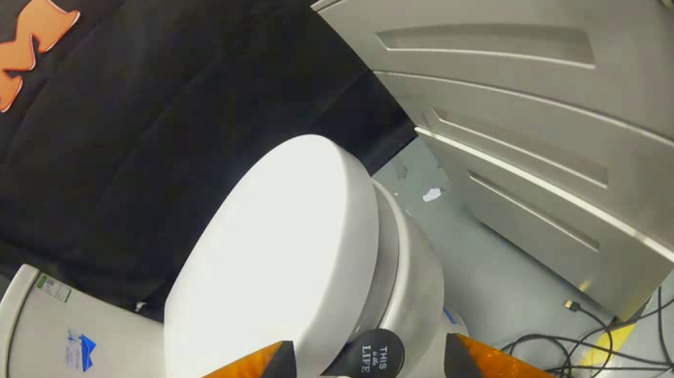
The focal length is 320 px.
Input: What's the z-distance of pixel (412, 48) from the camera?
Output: 10.2 inches
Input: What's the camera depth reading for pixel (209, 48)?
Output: 29.1 inches
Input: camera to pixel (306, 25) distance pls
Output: 31.6 inches
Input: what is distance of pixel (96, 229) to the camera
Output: 33.0 inches
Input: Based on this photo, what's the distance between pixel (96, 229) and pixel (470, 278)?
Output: 43.9 inches
